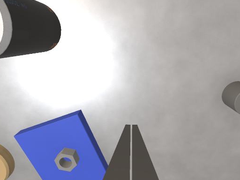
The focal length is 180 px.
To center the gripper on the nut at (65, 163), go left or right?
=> Left.
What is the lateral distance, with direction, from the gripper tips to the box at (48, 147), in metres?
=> Left by 0.139 metres.
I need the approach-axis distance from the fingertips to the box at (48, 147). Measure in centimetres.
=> Approximately 14.1 centimetres.
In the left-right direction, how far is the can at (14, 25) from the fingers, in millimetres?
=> Left by 99 millimetres.
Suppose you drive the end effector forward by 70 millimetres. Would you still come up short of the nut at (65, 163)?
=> Yes.
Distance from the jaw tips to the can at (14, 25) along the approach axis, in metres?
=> Approximately 0.046 metres.
